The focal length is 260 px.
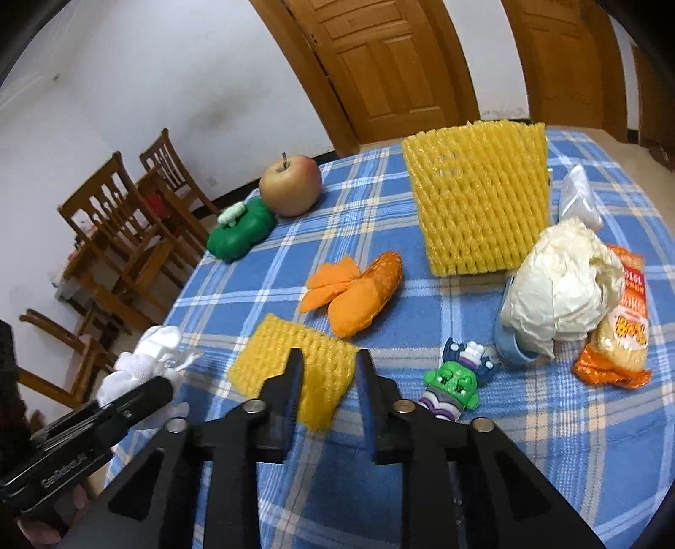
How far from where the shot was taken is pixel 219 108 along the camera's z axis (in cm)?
137.0

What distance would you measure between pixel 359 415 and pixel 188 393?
0.15 metres

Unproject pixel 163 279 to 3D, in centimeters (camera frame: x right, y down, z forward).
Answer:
(-131.3, -7.2, 172.9)

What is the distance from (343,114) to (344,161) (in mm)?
1593

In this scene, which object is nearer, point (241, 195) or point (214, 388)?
point (214, 388)

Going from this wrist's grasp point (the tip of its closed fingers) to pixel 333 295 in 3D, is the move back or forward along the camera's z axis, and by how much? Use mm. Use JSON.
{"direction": "forward", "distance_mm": 37}

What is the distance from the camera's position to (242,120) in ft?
4.77

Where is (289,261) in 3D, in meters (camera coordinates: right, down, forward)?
(-0.038, -0.025, 0.233)

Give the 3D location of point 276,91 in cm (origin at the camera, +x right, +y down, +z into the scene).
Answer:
(-34.5, -123.8, 126.5)

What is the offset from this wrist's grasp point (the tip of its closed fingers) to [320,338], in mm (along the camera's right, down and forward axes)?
(-8, -7, 24)

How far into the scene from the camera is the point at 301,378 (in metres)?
0.11

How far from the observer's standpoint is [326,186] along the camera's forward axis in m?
0.30

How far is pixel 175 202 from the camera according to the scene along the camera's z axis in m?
1.27

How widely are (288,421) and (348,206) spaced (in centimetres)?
21.8

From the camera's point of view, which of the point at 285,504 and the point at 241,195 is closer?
the point at 285,504

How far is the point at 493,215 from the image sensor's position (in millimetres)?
106

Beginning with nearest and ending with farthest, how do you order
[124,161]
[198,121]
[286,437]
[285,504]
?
[286,437] < [285,504] < [198,121] < [124,161]

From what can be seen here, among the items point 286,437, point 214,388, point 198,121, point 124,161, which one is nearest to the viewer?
point 286,437

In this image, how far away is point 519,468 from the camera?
0.142ft

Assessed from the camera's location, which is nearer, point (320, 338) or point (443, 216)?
point (443, 216)

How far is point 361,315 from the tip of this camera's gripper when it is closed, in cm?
2.9

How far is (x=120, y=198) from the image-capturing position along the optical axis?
0.82 m

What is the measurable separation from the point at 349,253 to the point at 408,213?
0.202 ft

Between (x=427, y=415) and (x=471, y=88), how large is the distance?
1695 millimetres

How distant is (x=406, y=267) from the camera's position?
172 millimetres

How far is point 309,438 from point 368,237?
0.15 metres

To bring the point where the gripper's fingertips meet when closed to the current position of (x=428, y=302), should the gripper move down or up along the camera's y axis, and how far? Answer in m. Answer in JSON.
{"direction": "up", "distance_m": 0.028}
